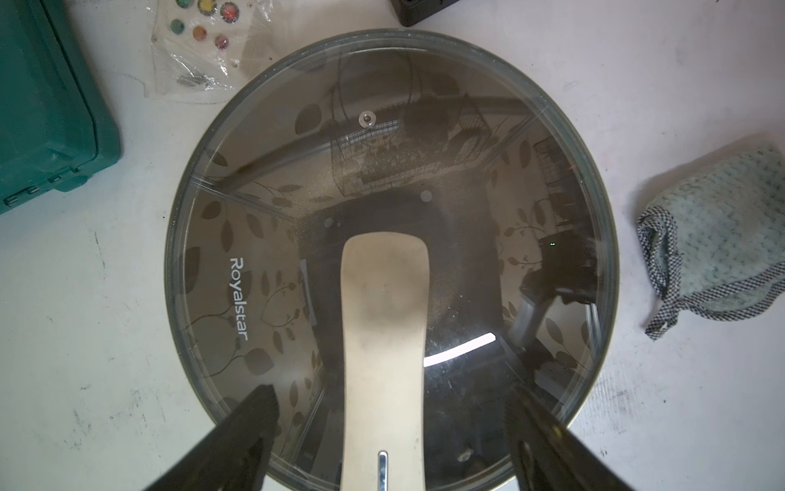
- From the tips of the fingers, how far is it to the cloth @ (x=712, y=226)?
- Roughly 14 inches
